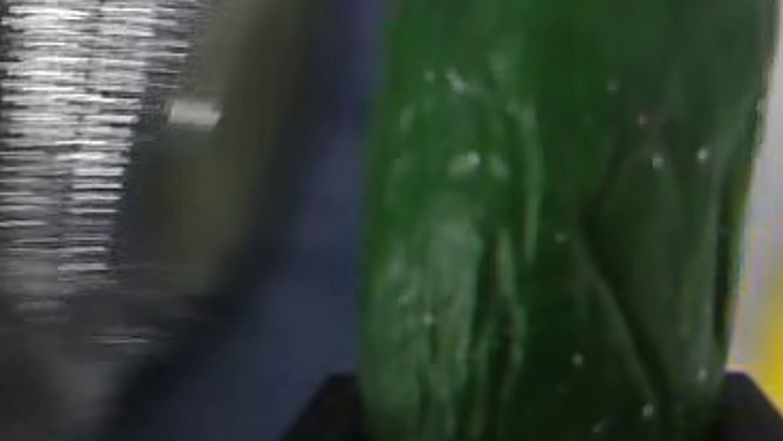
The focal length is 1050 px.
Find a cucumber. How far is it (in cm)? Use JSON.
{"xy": [567, 127], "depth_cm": 8.6}
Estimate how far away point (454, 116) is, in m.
0.087
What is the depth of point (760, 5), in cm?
9.4
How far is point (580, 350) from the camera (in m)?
0.088
